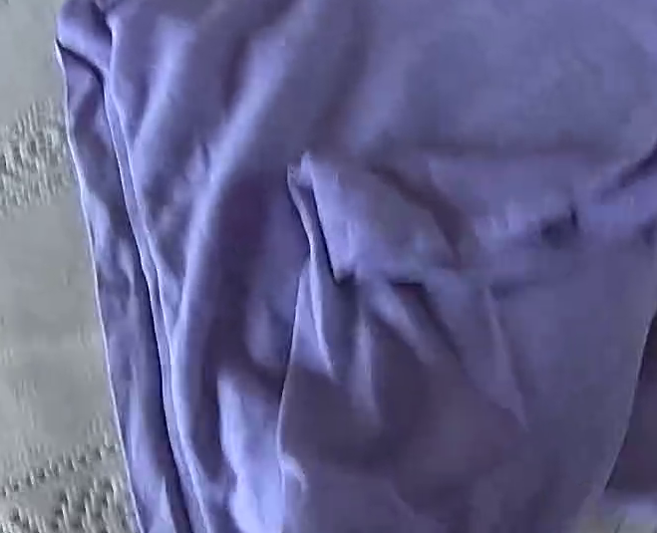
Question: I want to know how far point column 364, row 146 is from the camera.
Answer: Close to 19.0 cm.

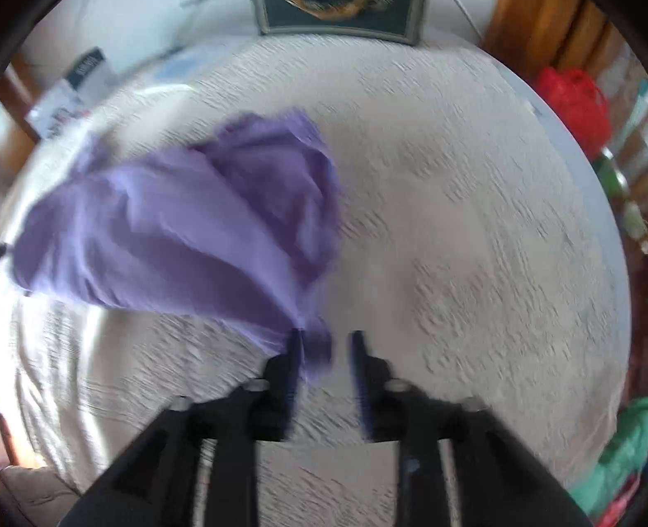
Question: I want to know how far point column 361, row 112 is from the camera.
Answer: Close to 22.8 cm.

